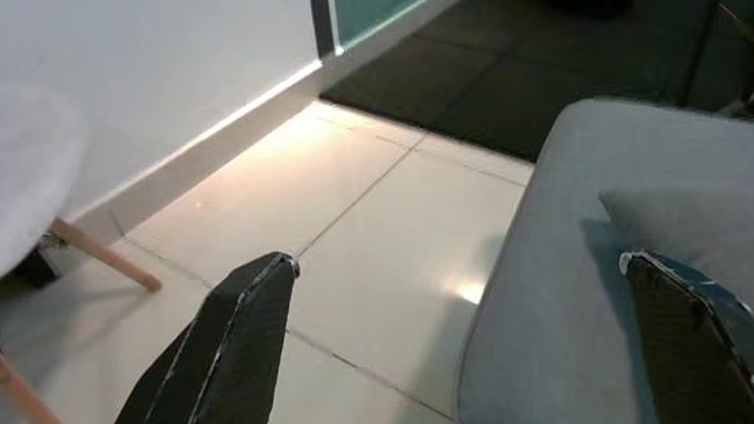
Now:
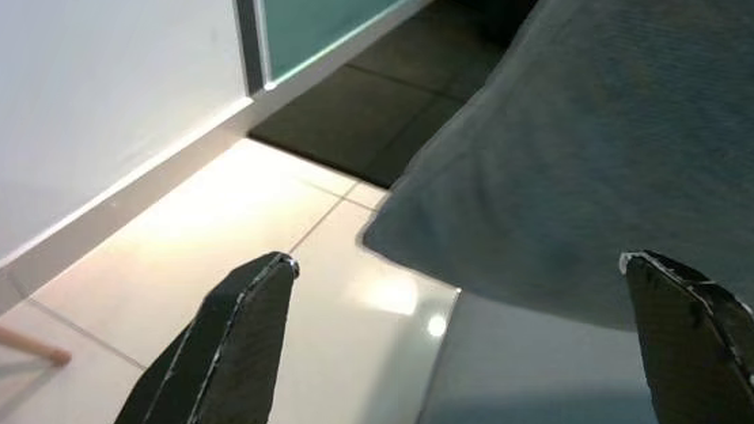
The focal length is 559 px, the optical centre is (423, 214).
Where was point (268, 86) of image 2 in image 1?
[337, 50]
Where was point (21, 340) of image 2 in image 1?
[119, 264]
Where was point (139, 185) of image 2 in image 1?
[221, 138]
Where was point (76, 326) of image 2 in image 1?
[166, 260]
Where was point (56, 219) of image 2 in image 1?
[148, 164]
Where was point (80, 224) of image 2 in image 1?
[169, 171]
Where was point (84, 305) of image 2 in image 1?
[173, 242]
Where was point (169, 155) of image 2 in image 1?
[247, 111]
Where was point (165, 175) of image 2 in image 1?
[244, 131]
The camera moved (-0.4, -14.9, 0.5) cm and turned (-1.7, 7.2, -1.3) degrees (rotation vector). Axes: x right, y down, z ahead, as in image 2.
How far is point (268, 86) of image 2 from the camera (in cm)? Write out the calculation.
In image 1: (337, 50)
Lens distortion: small
Without the rotation = (337, 50) rotated by (1.7, -7.2, 1.3) degrees = (266, 24)
Shift in y = 24 - 86 = -62 px
Pixels from centre = 24 - 214 = -190 px
Depth = (focal length · move down - pixels from centre · move ahead) / shift = (559 · (-14.9) - (-190) · 0.5) / (-62) = (-8329.1 - (-95)) / (-62) = -8234.1 / (-62) = 132.8 cm
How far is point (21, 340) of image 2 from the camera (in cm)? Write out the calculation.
In image 1: (119, 264)
Lens distortion: small
Without the rotation = (119, 264) rotated by (1.7, -7.2, 1.3) degrees = (21, 242)
Shift in y = 242 - 340 = -98 px
Pixels from centre = 242 - 214 = 28 px
Depth = (focal length · move down - pixels from centre · move ahead) / shift = (559 · (-14.9) - 28 · 0.5) / (-98) = (-8329.1 - 14) / (-98) = -8343.1 / (-98) = 85.1 cm
